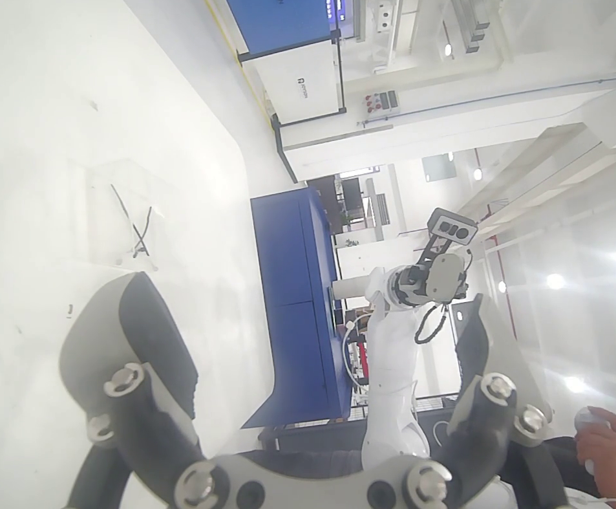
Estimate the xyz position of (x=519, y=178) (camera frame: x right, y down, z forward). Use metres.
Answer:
(4.046, -1.473, 5.780)

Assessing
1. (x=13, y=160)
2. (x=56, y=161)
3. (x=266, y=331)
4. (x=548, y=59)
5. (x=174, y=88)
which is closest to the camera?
(x=13, y=160)

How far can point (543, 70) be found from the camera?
3835 mm

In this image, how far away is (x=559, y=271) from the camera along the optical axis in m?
4.925

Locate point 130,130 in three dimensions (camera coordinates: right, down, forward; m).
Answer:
(-0.205, -0.142, 0.371)

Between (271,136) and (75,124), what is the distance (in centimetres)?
450.7

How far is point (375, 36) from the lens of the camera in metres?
5.123

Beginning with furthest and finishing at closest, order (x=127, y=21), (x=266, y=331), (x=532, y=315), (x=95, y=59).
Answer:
(x=532, y=315) → (x=266, y=331) → (x=127, y=21) → (x=95, y=59)

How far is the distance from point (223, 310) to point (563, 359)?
628.3 centimetres

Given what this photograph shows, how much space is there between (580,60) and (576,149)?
135.5 cm

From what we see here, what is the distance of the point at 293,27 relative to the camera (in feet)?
10.924

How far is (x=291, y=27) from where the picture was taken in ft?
10.918

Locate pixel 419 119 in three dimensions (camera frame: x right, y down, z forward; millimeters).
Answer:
(1561, -1883, 4383)

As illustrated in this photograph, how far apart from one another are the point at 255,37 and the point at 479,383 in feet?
13.325

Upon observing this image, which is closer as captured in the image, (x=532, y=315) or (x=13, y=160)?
(x=13, y=160)

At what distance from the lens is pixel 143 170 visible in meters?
0.380

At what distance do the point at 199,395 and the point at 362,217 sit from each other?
23.065 feet

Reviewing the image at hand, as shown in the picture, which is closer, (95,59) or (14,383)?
(14,383)

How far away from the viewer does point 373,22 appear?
5010 millimetres

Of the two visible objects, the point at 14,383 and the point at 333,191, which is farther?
the point at 333,191

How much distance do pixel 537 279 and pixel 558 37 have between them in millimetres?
3800

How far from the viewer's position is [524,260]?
5805 mm

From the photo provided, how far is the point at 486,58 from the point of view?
13.688ft
